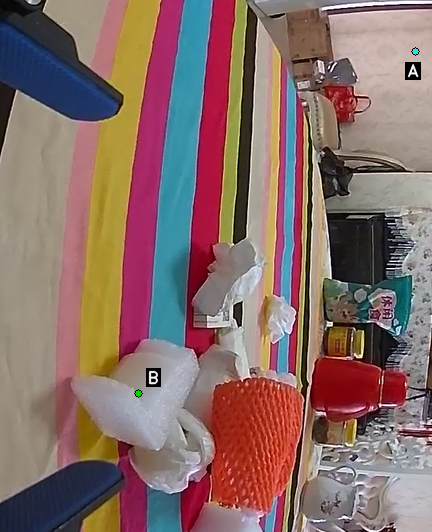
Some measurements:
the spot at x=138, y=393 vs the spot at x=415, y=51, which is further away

The spot at x=415, y=51.

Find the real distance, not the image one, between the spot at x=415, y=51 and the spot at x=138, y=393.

444.8 centimeters.

